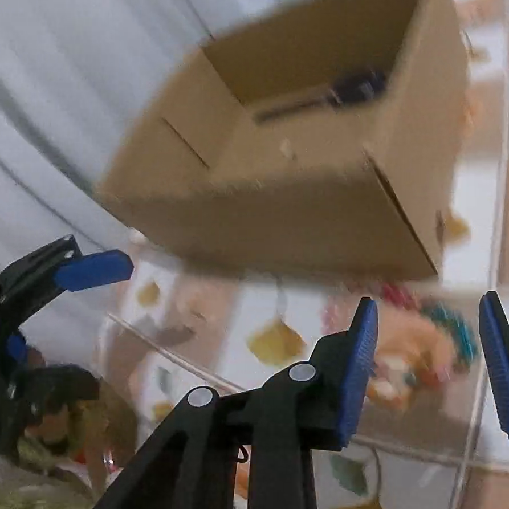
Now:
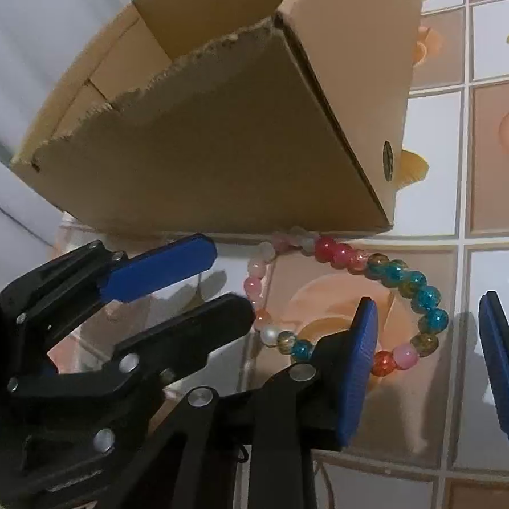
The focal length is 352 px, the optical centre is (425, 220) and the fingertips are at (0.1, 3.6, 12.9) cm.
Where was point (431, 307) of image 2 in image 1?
[466, 339]
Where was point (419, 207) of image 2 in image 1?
[461, 262]
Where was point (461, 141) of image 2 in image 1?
[496, 209]
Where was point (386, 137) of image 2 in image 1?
[438, 209]
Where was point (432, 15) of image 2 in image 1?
[477, 81]
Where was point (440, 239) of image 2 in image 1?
[476, 287]
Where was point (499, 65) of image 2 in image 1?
out of view
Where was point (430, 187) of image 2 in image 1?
[470, 246]
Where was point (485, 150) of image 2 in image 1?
out of view
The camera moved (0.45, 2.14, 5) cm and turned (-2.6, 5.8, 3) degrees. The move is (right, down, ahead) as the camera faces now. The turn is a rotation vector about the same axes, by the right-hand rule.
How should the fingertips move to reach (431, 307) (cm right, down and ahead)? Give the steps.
Match in image 1: (466, 339)
Lens distortion: too large to triangulate
Estimated depth ~ 13.9 cm
Right of the camera = (x - centre x) * depth / focal length = (431 - 425) * 13.9 / 352 = 0.2 cm
Down from the camera = (y - centre y) * depth / focal length = (307 - 220) * 13.9 / 352 = 3.4 cm
Offset = (right, down, depth) - fingertips = (0.2, 3.4, 13.9) - (0.1, 3.6, 12.9) = (0.1, -0.2, 1.0) cm
Between the fingers? maybe
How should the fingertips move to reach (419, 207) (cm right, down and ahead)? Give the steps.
Match in image 1: (461, 262)
Lens distortion: small
Without the rotation = (461, 262) rotated by (2.6, -5.8, -3) degrees = (427, 245)
Disparity in y = 245 - 207 = 38 px
Pixels from centre = 245 - 220 = 25 px
Depth = (focal length * move down - pixels from centre * move ahead) / disparity = (352 * 2.14 - 25 * 5) / 38 = (753.28 - 125) / 38 = 628.28 / 38 = 16.5 cm
Right of the camera = (x - centre x) * depth / focal length = (419 - 425) * 16.5 / 352 = -0.3 cm
Down from the camera = (y - centre y) * depth / focal length = (207 - 220) * 16.5 / 352 = -0.6 cm
Offset = (right, down, depth) - fingertips = (-0.3, -0.6, 16.5) - (0.1, 3.6, 12.9) = (-0.4, -4.2, 3.6) cm
Between the fingers? no
